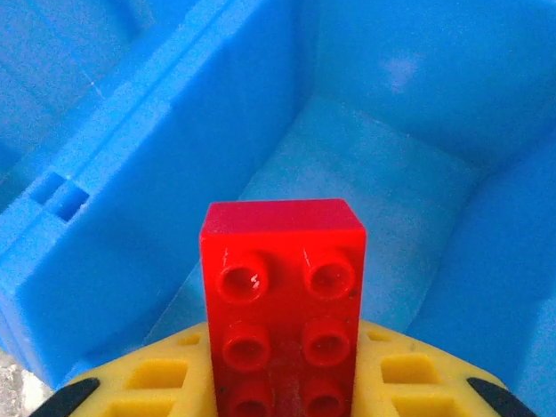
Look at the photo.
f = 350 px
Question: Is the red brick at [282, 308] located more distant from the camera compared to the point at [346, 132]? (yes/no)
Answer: No

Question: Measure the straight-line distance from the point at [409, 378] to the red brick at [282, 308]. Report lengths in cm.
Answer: 3.1 centimeters

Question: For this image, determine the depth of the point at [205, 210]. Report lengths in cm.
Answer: 18.9 centimeters

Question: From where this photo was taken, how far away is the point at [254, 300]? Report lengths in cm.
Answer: 6.3 centimeters

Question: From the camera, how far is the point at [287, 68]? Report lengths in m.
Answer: 0.196 meters

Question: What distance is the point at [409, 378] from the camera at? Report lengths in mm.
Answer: 71 millimeters

